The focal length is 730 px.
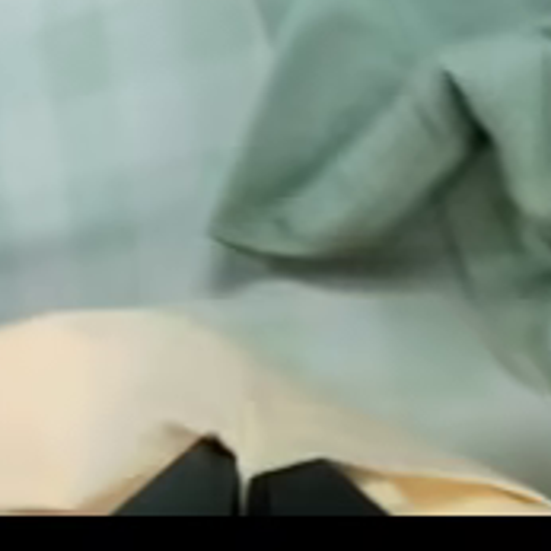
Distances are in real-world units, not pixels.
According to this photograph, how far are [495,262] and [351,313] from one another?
0.217 ft

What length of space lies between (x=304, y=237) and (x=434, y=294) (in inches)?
2.47

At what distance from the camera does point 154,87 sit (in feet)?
1.234

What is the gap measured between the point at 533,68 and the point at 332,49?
0.297 ft

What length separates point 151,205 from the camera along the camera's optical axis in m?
0.378

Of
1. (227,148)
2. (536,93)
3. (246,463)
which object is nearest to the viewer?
(246,463)

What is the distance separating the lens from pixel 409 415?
323 mm

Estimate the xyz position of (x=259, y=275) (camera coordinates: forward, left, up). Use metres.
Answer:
(0.353, 0.008, 0.000)

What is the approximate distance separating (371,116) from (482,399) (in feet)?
0.424

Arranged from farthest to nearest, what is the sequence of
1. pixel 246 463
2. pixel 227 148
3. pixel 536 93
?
1. pixel 227 148
2. pixel 536 93
3. pixel 246 463

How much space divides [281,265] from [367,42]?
106 millimetres

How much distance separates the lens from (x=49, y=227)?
0.406 meters

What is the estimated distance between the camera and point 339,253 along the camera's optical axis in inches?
13.13

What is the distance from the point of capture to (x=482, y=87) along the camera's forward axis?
0.884ft

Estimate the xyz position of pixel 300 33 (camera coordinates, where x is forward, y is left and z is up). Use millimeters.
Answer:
(323, -11, 106)

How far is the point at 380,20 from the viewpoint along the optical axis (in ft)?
1.033

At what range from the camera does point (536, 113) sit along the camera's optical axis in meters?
0.262

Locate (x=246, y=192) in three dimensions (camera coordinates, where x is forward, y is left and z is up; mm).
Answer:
(337, 13, 38)

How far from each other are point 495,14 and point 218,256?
0.534ft

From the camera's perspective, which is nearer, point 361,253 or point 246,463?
point 246,463

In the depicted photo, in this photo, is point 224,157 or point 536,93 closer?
point 536,93

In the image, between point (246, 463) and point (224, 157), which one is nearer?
point (246, 463)

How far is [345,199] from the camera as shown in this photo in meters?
0.318
